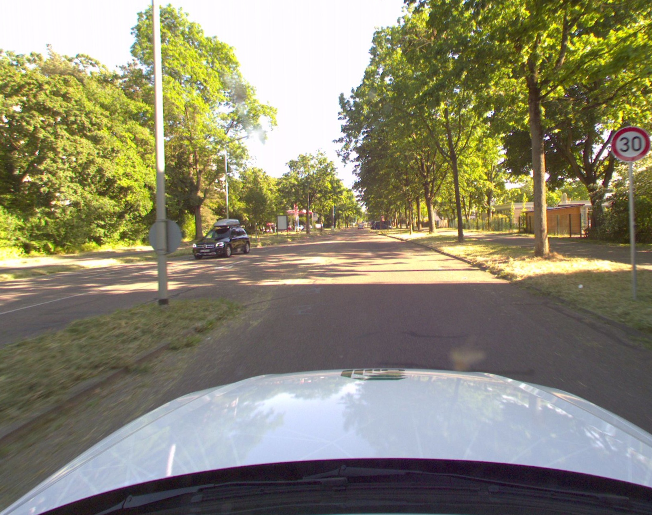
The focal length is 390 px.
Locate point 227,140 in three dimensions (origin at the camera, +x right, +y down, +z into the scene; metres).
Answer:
(-9.60, -11.66, 39.52)

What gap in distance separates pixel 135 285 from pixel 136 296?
97.3 inches

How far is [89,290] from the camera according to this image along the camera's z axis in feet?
37.4

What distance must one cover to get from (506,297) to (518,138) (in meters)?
19.1

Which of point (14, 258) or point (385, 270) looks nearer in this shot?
point (385, 270)

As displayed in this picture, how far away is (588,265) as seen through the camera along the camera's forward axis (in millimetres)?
9658

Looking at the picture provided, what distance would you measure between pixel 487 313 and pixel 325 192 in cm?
5815

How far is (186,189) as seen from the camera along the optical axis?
131 feet

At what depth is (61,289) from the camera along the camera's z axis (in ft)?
39.0

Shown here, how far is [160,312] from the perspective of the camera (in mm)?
6600

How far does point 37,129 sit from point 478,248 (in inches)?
1053

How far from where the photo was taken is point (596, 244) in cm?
1711

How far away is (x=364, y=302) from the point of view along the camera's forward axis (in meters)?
7.63

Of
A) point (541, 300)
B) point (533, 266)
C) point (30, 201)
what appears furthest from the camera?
point (30, 201)

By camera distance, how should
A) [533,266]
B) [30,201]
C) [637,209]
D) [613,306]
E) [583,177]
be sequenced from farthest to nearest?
[30,201] > [583,177] > [637,209] > [533,266] > [613,306]

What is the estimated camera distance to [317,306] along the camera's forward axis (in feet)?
24.0

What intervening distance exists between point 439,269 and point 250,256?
1218 centimetres

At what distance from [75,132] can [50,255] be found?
8.38 m

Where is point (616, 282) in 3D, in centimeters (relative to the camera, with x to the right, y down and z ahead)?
(599, 53, 753)

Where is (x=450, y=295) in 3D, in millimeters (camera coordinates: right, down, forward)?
(2563, 764, 7847)

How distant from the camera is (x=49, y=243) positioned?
26.3 meters

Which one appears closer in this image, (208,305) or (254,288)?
(208,305)

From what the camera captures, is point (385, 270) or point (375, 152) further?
point (375, 152)
